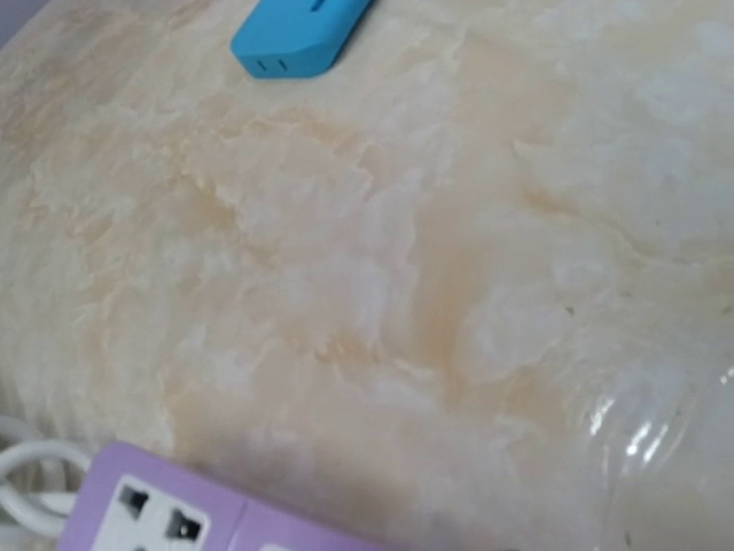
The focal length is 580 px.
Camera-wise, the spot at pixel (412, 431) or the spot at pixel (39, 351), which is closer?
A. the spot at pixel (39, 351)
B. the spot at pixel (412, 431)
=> B. the spot at pixel (412, 431)
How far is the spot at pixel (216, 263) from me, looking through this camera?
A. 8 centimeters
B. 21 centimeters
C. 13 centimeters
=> B. 21 centimeters
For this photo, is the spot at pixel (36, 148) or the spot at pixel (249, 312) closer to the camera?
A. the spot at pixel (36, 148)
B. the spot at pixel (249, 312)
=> B. the spot at pixel (249, 312)
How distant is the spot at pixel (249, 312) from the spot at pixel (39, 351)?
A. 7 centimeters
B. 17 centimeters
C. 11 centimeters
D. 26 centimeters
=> C. 11 centimeters
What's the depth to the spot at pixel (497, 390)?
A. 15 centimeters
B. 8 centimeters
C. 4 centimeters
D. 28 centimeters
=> A. 15 centimeters
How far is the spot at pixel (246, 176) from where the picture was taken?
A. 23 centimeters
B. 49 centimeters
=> A. 23 centimeters
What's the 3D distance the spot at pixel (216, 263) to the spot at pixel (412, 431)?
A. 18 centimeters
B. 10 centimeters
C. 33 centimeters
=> B. 10 centimeters
